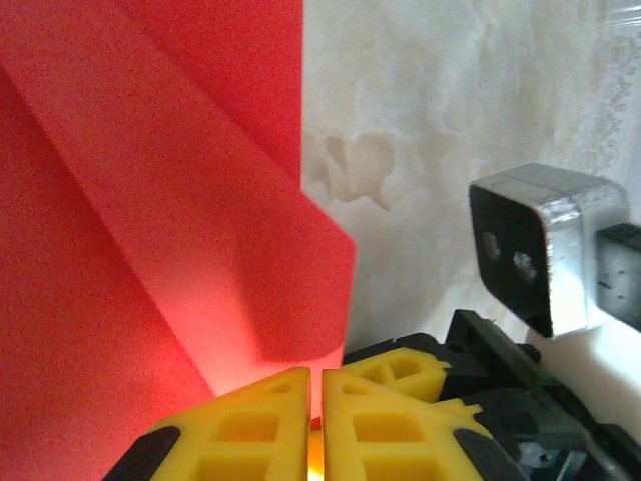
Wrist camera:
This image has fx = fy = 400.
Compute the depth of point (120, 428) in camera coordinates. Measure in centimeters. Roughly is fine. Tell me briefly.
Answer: In this image, the depth of point (120, 428) is roughly 10 cm.
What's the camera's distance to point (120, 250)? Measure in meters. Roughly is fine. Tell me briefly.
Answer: Along the camera's viewing axis, point (120, 250) is 0.09 m out.
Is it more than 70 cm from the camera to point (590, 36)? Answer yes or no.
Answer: No.
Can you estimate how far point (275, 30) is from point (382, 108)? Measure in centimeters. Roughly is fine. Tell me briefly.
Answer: A string stretched from point (382, 108) to point (275, 30) would measure 6 cm.
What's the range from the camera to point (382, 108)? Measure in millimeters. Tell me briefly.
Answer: Measured from the camera, point (382, 108) is 145 mm away.
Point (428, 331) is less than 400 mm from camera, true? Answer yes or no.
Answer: Yes.
